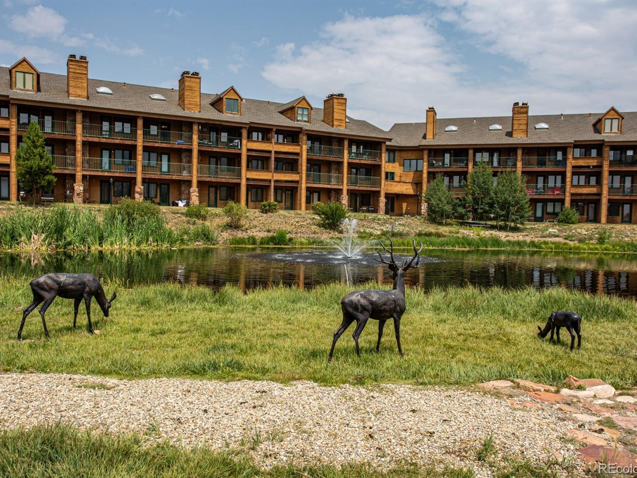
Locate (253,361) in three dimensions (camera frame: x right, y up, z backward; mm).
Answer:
(-981, -1855, -7876)

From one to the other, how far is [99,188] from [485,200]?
116 feet

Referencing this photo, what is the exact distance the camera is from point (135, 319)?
11.2 meters

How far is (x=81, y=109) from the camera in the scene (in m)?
42.3

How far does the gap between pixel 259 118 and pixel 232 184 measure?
694 cm

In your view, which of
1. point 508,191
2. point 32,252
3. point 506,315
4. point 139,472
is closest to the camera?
point 139,472

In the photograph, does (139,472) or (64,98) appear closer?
(139,472)

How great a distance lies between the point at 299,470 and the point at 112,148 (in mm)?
46332

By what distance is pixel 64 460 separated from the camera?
4.39 m

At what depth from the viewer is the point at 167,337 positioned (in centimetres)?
962

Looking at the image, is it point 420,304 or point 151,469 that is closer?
point 151,469

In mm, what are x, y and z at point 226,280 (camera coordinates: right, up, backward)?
(-3492, -1591, -19679)

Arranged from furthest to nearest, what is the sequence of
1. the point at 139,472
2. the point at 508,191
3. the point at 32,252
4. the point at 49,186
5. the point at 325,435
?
the point at 508,191
the point at 49,186
the point at 32,252
the point at 325,435
the point at 139,472

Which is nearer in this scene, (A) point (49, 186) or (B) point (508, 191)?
(A) point (49, 186)

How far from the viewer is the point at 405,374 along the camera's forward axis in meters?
7.49

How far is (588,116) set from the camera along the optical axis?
5830 centimetres

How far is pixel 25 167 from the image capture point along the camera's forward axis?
36539mm

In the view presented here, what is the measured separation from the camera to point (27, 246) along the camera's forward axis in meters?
28.0

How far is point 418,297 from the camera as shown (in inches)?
590

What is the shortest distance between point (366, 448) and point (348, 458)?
26 cm

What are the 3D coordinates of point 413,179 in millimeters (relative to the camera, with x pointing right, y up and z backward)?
(10805, 6845, -59506)

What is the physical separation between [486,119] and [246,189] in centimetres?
3020

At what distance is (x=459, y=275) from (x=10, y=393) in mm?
19575
